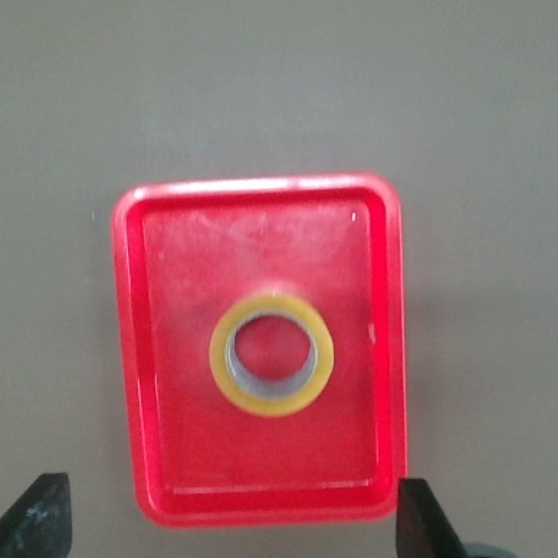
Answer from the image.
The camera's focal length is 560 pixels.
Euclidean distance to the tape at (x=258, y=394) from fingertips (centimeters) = 34.9
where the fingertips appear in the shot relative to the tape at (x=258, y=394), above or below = below
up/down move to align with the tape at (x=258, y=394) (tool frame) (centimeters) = down: 7.7
